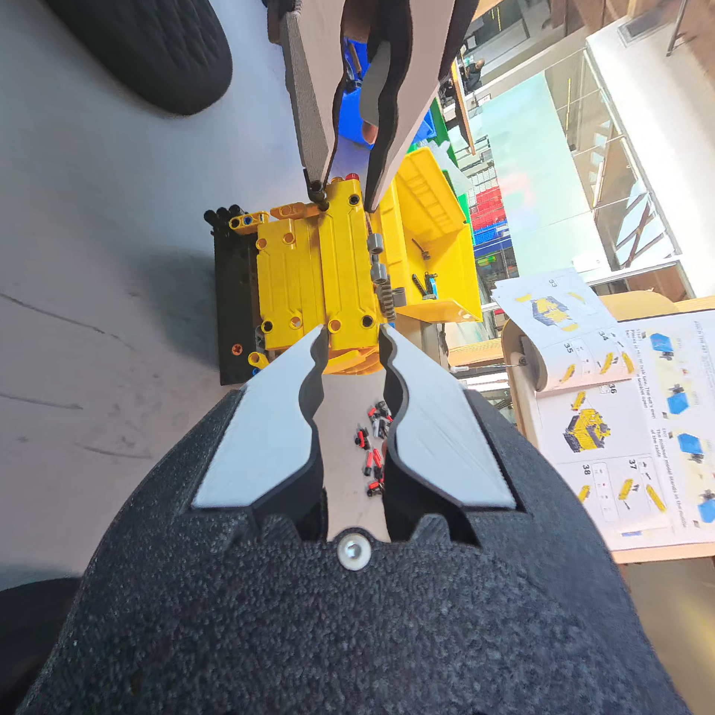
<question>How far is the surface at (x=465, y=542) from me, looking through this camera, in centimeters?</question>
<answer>6.2 cm</answer>
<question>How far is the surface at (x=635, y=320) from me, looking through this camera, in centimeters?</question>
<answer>40.6 cm</answer>
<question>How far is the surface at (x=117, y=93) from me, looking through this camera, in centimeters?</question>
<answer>17.4 cm</answer>
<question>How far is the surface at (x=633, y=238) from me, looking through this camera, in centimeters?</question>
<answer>359.5 cm</answer>
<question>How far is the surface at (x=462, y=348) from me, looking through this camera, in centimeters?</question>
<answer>272.9 cm</answer>
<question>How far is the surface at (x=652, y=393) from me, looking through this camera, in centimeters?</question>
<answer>39.3 cm</answer>
